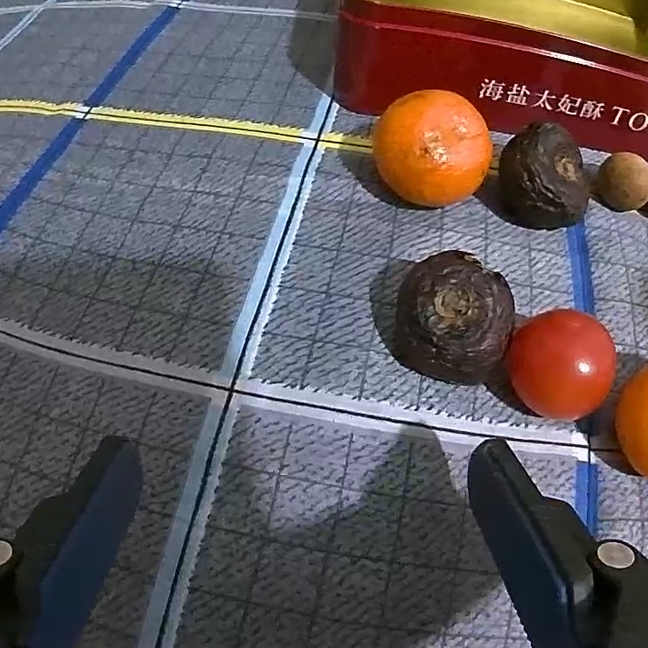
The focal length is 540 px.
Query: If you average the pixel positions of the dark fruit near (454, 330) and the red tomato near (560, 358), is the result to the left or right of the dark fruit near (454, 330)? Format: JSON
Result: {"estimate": "right"}
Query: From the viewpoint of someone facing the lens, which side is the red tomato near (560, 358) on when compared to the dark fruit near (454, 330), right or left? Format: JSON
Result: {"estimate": "left"}
